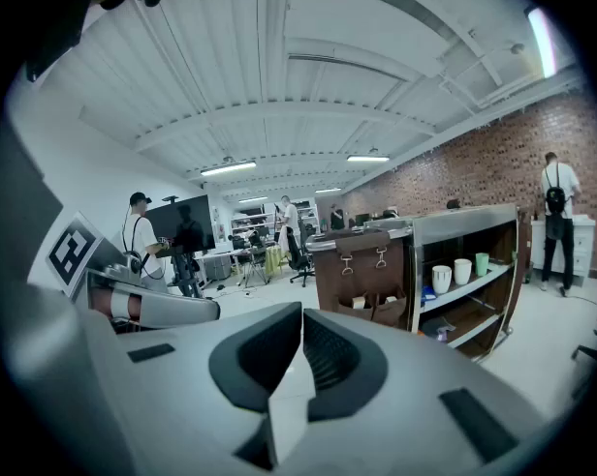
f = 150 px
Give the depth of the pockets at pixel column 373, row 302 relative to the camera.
Roughly 0.40m.

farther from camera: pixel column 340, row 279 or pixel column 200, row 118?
Pixel column 200, row 118.

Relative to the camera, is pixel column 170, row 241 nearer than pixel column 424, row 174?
Yes.

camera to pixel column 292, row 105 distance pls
Roughly 1.62m.

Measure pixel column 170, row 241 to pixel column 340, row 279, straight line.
Roughly 2.30m.

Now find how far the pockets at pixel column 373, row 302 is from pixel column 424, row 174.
Roughly 3.76m.

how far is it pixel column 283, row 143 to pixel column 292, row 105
Roughly 1.23m.

